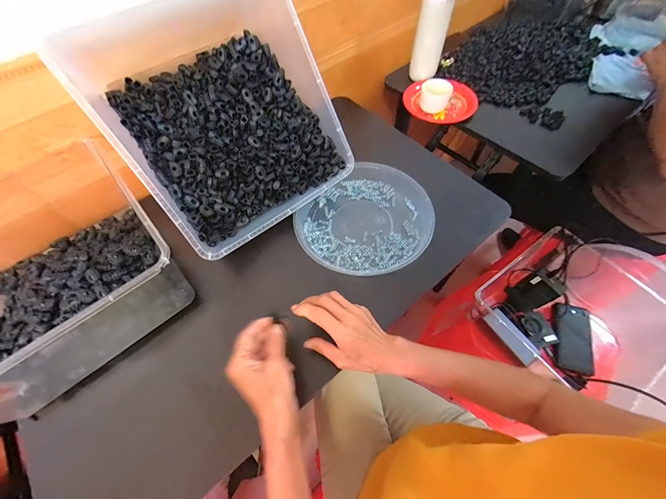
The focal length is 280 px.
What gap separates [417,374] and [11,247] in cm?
67.6

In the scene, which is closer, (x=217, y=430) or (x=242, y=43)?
(x=217, y=430)

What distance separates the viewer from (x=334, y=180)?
1.604ft

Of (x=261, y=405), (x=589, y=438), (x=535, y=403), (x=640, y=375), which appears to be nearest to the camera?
(x=589, y=438)

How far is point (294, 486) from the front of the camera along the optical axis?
286mm

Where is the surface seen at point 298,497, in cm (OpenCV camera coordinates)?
(-3.5, 25.3, 28.7)

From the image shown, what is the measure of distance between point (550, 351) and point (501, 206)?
37.5cm

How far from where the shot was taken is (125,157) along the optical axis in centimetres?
33.9

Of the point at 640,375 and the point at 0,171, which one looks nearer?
the point at 0,171

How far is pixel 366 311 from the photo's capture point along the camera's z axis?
0.380 m

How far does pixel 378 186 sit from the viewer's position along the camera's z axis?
0.551m

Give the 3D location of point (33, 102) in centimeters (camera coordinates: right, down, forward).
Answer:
(-40.4, -20.0, 37.9)

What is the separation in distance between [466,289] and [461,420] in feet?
2.475

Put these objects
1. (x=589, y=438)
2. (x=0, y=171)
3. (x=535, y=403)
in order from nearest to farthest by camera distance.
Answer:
(x=589, y=438) < (x=535, y=403) < (x=0, y=171)

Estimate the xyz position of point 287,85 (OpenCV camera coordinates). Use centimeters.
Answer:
(-7.8, -28.0, 47.9)

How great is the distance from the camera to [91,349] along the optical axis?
0.375m

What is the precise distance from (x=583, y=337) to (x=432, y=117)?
62.0 centimetres

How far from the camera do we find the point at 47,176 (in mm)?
450

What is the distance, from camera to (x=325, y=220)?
1.702 feet

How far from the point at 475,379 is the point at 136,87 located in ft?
2.075

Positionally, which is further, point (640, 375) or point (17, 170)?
point (640, 375)

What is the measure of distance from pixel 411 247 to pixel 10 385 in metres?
0.544

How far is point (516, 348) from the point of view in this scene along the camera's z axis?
616mm
